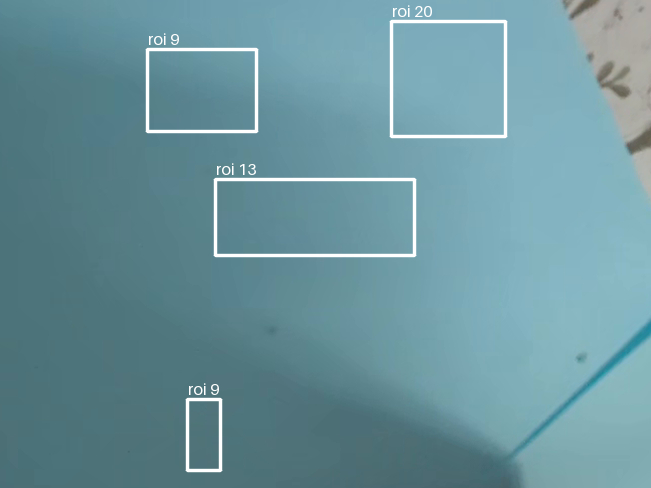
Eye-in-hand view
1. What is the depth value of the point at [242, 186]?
0.077 m
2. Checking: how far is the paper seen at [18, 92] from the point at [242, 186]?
0.021 m
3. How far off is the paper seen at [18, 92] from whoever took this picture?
0.069 m
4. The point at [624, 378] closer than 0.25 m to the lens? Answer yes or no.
yes
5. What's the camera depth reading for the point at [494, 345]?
0.093 m
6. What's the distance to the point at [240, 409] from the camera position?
0.083 m
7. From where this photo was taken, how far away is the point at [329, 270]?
0.083 m
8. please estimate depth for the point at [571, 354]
0.098 m
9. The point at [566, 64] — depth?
0.090 m
